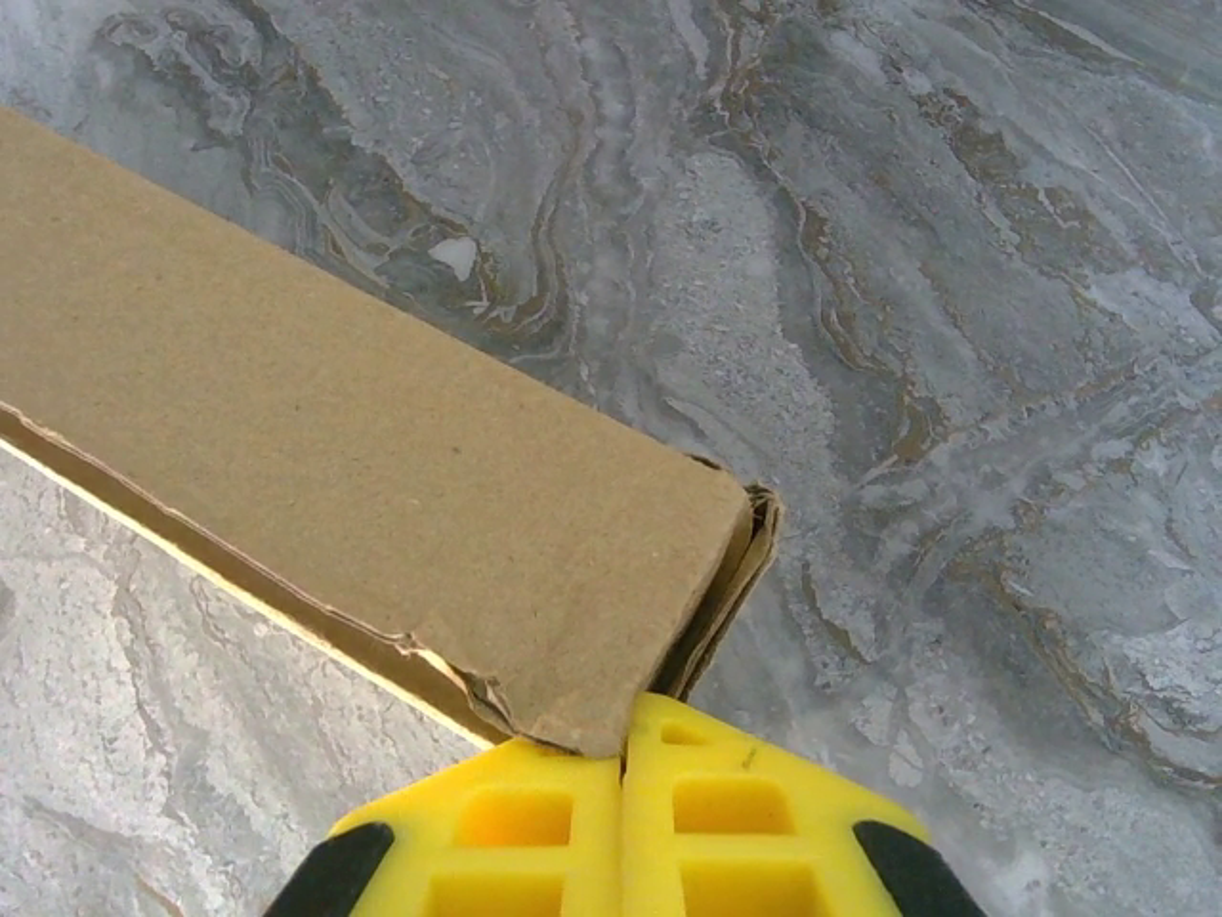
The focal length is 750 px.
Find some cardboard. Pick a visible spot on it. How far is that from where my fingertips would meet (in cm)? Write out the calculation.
Where the fingertips would meet: pixel (622, 741), depth: about 9.3 cm
Cardboard: pixel (493, 549), depth: about 9.2 cm
Forward = object depth - fingertip depth = 9.2 - 9.3 = -0.1 cm
Right of the fingertips: about -1.6 cm
Down from the fingertips: about -2.4 cm
Total distance = sqrt(forward^2 + right^2 + down^2) = sqrt((-0.1)^2 + (-1.6)^2 + (-2.4)^2) = 2.9 cm
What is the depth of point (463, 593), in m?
0.09
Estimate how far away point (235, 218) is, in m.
0.32
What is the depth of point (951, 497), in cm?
27.8
